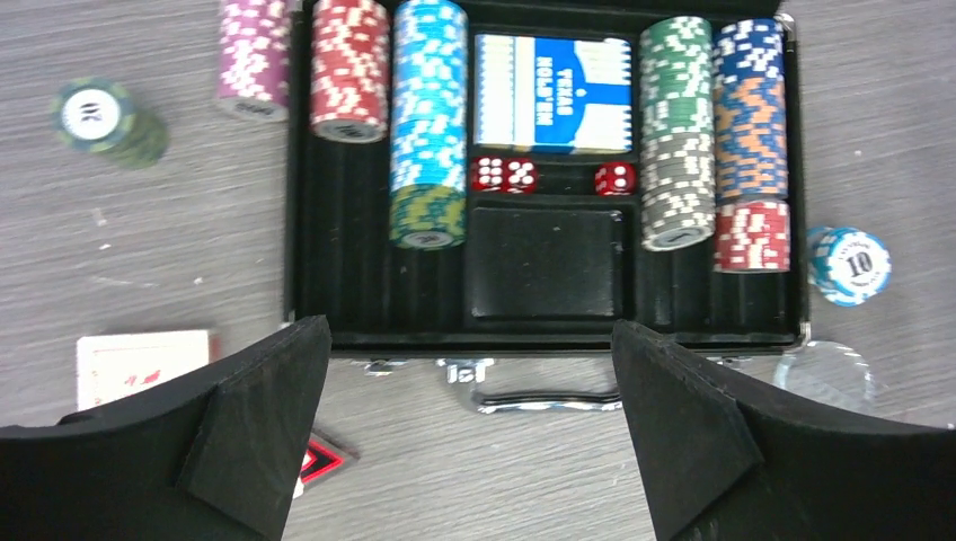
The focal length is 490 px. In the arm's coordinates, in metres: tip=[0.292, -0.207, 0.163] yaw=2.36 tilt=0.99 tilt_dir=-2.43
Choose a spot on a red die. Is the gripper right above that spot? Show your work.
Red die: pixel (616, 179)
Spot straight below the gripper: (448, 330)
Gap right in the image ≈ 0.098 m
Gap up in the image ≈ 0.087 m
Image right, in the arm's axes = (cos(yaw), sin(yaw)) = (cos(2.36), sin(2.36)) = (-0.710, 0.704)
Image up, in the arm's axes = (-sin(yaw), cos(yaw)) = (-0.704, -0.710)
Move = gap right × image right + gap up × image up = 0.098 × (-0.710, 0.704) + 0.087 × (-0.704, -0.710) = (-0.131, 0.007) m
Goal = tip + move = (0.292, -0.207) + (-0.131, 0.007) = (0.161, -0.200) m
Distance to move = √((-0.131)² + 0.007²) = 0.131 m
Lined up (within 0.02 m)? 0.131 ≥ 0.02, so no
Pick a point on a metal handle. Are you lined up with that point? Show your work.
Metal handle: pixel (462, 369)
Spot straight below the gripper: (448, 330)
Gap right in the image ≈ 0.008 m
Gap up in the image ≈ -0.020 m
Image right, in the arm's axes = (cos(yaw), sin(yaw)) = (cos(2.36), sin(2.36)) = (-0.710, 0.704)
Image up, in the arm's axes = (-sin(yaw), cos(yaw)) = (-0.704, -0.710)
Move = gap right × image right + gap up × image up = 0.008 × (-0.710, 0.704) + (-0.020) × (-0.704, -0.710) = (0.008, 0.020) m
Goal = tip + move = (0.292, -0.207) + (0.008, 0.020) = (0.300, -0.187) m
Distance to move = √(0.008² + 0.020²) = 0.022 m
Lined up (within 0.02 m)? 0.022 ≥ 0.02, so no
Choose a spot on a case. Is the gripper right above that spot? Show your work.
Case: pixel (522, 293)
Spot straight below the gripper: (448, 330)
Gap right in the image ≈ 0.046 m
Gap up in the image ≈ 0.022 m
Image right, in the arm's axes = (cos(yaw), sin(yaw)) = (cos(2.36), sin(2.36)) = (-0.710, 0.704)
Image up, in the arm's axes = (-sin(yaw), cos(yaw)) = (-0.704, -0.710)
Move = gap right × image right + gap up × image up = 0.046 × (-0.710, 0.704) + 0.022 × (-0.704, -0.710) = (-0.048, 0.017) m
Goal = tip + move = (0.292, -0.207) + (-0.048, 0.017) = (0.244, -0.190) m
Distance to move = √((-0.048)² + 0.017²) = 0.051 m
Lined up (within 0.02 m)? 0.051 ≥ 0.02, so no
